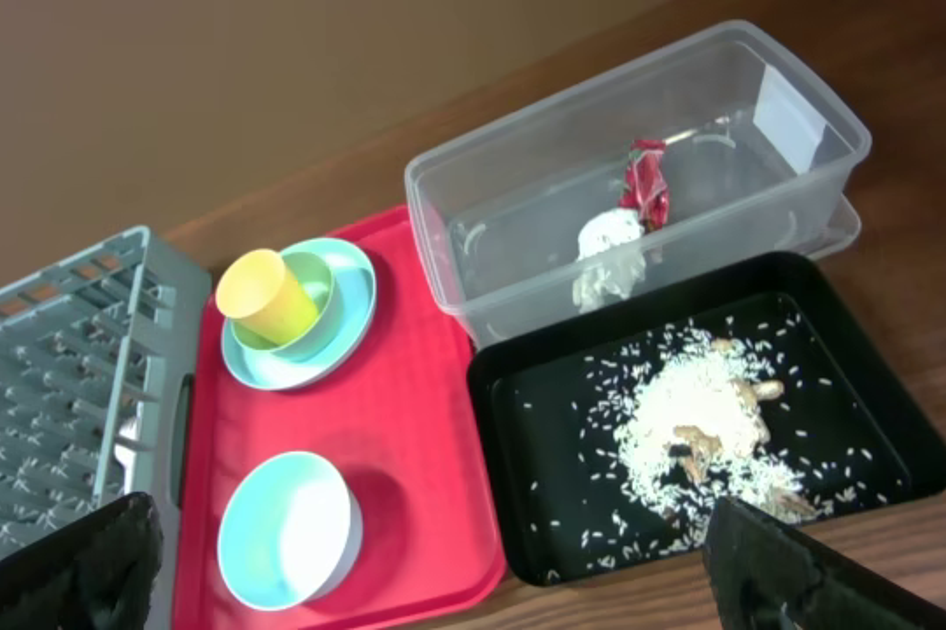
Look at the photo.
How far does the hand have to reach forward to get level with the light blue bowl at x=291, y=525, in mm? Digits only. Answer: 293
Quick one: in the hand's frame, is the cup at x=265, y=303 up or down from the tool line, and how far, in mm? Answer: 134 down
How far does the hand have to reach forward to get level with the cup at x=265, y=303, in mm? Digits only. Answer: 398
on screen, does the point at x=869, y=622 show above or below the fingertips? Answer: below
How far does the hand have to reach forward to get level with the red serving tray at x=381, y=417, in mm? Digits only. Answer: 356
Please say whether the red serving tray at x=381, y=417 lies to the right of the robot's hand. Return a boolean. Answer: false
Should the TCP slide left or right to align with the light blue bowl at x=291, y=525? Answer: left
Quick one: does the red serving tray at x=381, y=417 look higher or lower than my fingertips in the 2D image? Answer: higher
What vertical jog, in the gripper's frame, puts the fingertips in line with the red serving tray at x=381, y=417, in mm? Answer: 227 down
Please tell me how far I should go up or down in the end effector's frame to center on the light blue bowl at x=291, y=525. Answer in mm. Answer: 296 down
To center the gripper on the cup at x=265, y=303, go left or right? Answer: left
